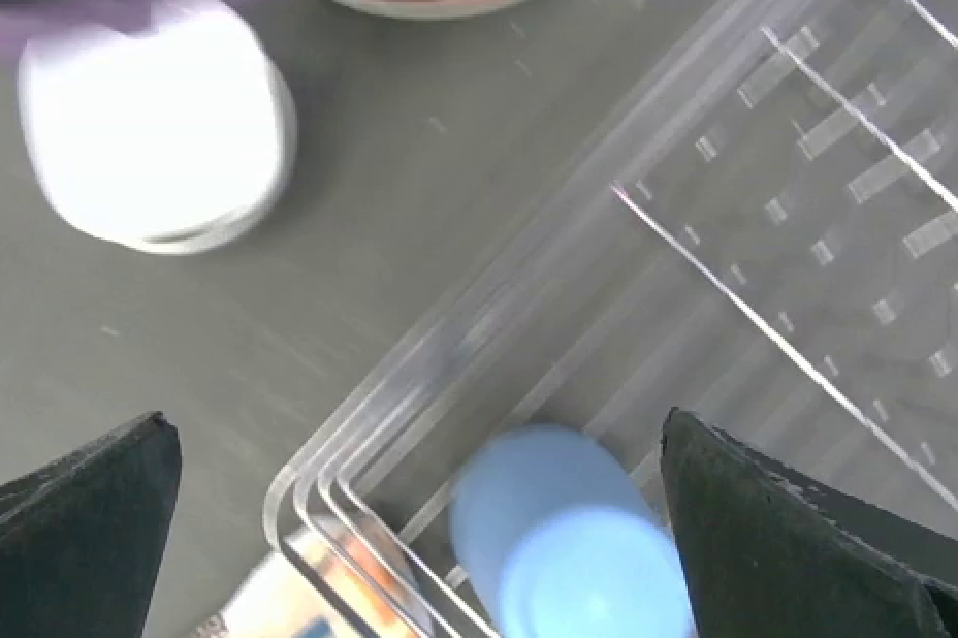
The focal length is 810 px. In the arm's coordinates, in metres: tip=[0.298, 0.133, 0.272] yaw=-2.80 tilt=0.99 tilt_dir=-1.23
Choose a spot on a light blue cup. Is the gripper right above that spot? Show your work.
Light blue cup: at (566, 554)
Where the gripper would land: (425, 417)
Error right in the picture ≈ 0.045 m
Error up in the picture ≈ -0.040 m
Picture right, in the arm's axes = (cos(yaw), sin(yaw)) = (cos(-2.80), sin(-2.80)) = (-0.942, -0.335)
Picture up, in the arm's axes = (-sin(yaw), cos(yaw)) = (0.335, -0.942)
Move = error right × picture right + error up × picture up = 0.045 × (-0.942, -0.335) + (-0.040) × (0.335, -0.942) = (-0.056, 0.023) m
Goal = tip + move = (0.298, 0.133) + (-0.056, 0.023) = (0.242, 0.156) m
Distance to move = √((-0.056)² + 0.023²) = 0.061 m
Lined up (within 0.02 m)? 0.061 ≥ 0.02, so no
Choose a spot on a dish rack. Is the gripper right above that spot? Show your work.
Dish rack: at (822, 244)
Where the gripper would land: (425, 417)
Error right in the picture ≈ 0.200 m
Error up in the picture ≈ 0.088 m
Picture right, in the arm's axes = (cos(yaw), sin(yaw)) = (cos(-2.80), sin(-2.80)) = (-0.942, -0.335)
Picture up, in the arm's axes = (-sin(yaw), cos(yaw)) = (0.335, -0.942)
Move = error right × picture right + error up × picture up = 0.200 × (-0.942, -0.335) + 0.088 × (0.335, -0.942) = (-0.159, -0.150) m
Goal = tip + move = (0.298, 0.133) + (-0.159, -0.150) = (0.139, -0.017) m
Distance to move = √((-0.159)² + (-0.150)²) = 0.219 m
Lined up (within 0.02 m)? 0.219 ≥ 0.02, so no
